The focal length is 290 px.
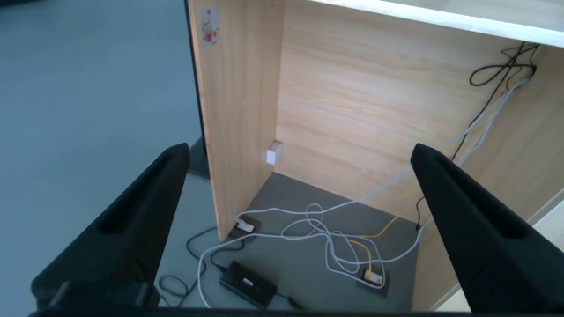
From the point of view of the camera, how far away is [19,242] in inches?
44.28

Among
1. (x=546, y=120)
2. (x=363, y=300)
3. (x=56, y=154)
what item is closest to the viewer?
(x=546, y=120)

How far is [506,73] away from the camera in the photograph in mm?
842

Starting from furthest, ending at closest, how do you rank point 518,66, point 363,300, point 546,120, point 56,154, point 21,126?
point 21,126 > point 56,154 > point 363,300 > point 518,66 > point 546,120

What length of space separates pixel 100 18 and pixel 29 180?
1.965 meters

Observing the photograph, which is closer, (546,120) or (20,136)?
(546,120)

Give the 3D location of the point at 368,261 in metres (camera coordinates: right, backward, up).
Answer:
(0.336, -1.153, -0.395)

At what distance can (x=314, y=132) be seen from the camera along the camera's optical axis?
4.004ft

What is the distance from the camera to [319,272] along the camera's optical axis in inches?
44.23

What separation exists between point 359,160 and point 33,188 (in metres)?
1.459

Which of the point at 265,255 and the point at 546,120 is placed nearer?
the point at 546,120

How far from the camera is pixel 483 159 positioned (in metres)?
0.890

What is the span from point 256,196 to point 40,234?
87.5cm

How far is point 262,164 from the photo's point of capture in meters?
1.263

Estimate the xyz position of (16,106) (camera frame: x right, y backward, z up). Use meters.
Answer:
(-1.607, -1.732, 0.331)

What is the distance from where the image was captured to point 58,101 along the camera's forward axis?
178.7cm

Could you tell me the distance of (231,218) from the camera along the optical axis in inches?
45.59

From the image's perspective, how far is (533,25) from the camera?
391mm

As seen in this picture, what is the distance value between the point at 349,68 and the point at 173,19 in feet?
7.317

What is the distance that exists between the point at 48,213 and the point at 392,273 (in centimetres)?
143.9

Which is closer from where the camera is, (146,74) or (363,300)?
(363,300)

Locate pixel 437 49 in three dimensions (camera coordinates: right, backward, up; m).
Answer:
(0.464, -0.881, 0.338)

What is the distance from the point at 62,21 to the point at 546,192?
3.419 metres
